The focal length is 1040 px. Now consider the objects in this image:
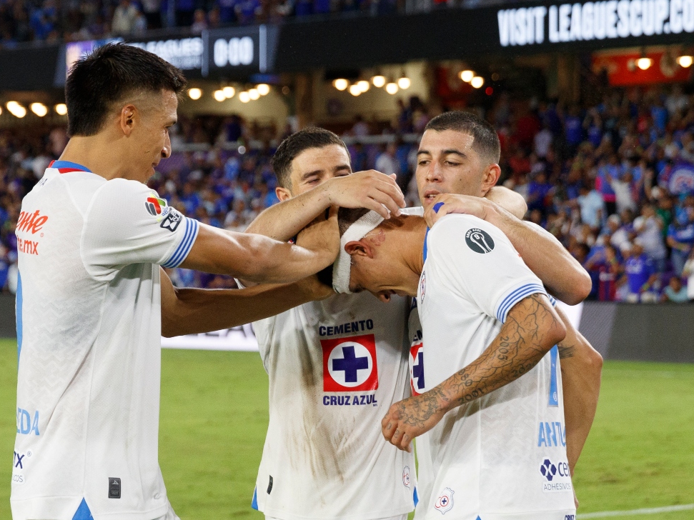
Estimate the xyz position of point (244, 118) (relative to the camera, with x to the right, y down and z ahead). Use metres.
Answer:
(-2.77, -3.81, 28.12)

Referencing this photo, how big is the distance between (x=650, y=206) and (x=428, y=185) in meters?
14.2

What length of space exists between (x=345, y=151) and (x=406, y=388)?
975mm

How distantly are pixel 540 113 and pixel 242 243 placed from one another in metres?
18.8

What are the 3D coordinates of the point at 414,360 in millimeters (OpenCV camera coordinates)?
(231, 342, 3560)

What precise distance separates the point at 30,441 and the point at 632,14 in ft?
53.2

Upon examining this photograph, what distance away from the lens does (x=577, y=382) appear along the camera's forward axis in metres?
3.42

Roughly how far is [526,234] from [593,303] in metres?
12.1

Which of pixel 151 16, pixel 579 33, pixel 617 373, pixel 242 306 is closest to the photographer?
pixel 242 306

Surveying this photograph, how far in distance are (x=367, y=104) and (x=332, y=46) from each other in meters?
5.68

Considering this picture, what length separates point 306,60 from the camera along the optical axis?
21.7 m

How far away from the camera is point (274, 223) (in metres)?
3.45

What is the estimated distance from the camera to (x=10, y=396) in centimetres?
1265

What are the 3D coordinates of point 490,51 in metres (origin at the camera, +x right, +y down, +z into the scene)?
(2.63, -3.82, 19.25)

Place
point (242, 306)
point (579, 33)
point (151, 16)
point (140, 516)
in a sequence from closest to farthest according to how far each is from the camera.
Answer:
1. point (140, 516)
2. point (242, 306)
3. point (579, 33)
4. point (151, 16)

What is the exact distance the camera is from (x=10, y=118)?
32336 mm

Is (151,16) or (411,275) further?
(151,16)

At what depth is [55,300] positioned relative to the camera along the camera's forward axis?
2862mm

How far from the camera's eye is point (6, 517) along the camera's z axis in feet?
22.6

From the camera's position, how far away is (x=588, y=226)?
17.1 metres

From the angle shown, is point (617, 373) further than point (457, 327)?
Yes

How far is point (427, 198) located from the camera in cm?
349
